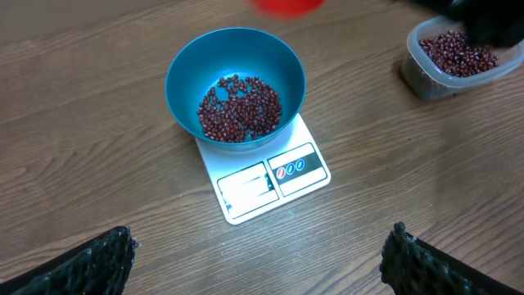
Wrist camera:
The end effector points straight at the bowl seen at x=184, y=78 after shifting 4 in left and 0 in up.
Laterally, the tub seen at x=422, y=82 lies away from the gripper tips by 9 in right.
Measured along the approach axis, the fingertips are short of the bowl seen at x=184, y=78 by 11 in.
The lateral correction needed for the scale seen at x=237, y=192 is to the left.
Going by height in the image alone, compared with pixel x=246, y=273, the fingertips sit higher.
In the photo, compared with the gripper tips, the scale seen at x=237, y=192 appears higher.
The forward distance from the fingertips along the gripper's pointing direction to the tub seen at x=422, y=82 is 13 in.
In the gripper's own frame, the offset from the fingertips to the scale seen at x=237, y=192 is 1 in left, 5 in down and 9 in forward.
